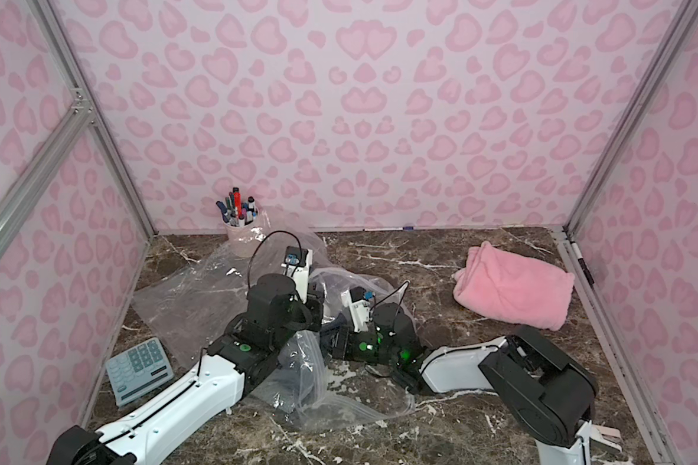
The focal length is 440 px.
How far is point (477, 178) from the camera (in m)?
1.147
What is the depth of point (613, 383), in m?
0.942
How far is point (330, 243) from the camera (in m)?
1.213
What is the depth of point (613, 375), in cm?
96.1
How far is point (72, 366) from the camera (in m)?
0.941
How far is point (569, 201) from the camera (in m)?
1.206
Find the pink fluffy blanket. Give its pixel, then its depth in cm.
(503, 285), 106.2 cm
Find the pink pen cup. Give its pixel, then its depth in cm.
(244, 240), 109.3 cm
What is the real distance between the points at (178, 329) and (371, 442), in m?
0.510
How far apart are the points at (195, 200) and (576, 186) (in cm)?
101.5
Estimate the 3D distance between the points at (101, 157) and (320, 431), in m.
0.800
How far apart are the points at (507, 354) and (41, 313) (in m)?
0.835
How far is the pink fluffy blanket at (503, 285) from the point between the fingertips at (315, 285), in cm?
49.2
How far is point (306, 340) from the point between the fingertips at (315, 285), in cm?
10.6
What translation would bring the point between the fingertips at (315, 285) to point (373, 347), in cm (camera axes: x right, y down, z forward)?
10.9, 11.6, -2.0
